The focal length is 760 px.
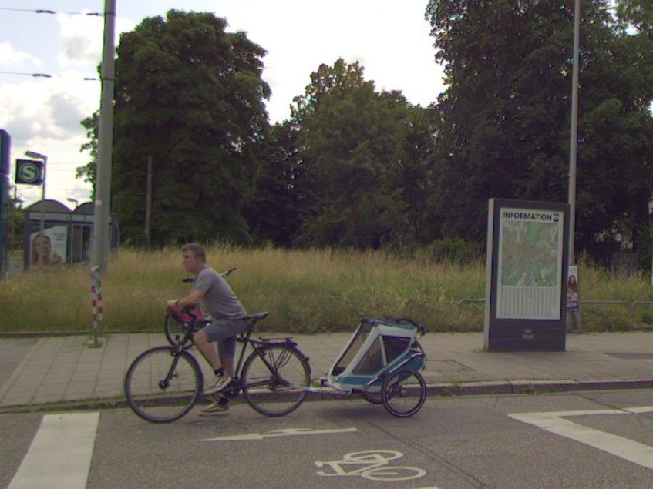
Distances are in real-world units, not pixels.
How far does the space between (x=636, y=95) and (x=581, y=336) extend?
27.2 meters

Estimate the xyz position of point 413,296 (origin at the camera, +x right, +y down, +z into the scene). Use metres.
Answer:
(1.74, 0.98, 14.87)

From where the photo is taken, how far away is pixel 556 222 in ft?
39.8

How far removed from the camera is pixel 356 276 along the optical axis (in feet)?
56.7

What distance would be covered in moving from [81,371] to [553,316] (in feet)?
23.5

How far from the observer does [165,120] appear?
61328mm

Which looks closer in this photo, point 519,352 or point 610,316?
point 519,352

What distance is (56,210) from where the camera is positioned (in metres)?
28.4

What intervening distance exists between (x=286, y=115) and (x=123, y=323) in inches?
2515

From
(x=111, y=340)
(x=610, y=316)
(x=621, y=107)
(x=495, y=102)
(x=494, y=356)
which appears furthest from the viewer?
(x=495, y=102)

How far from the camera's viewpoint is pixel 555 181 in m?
32.4

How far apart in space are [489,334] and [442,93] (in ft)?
90.3

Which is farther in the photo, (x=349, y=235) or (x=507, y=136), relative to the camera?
(x=349, y=235)

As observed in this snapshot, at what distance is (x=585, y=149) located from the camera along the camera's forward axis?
31848 millimetres

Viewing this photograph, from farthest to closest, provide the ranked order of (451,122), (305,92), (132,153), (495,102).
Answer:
(305,92) > (132,153) > (451,122) > (495,102)

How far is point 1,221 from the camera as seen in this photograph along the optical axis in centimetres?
1718

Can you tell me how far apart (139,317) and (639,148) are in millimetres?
26716

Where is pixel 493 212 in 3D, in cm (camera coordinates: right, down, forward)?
(268, -48, 1186)

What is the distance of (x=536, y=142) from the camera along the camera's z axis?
3518 cm

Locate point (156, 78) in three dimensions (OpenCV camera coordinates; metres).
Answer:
(-11.88, -11.37, 55.77)

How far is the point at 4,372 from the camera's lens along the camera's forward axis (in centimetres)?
920

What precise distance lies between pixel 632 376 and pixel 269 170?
62310mm

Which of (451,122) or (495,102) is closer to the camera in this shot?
(495,102)
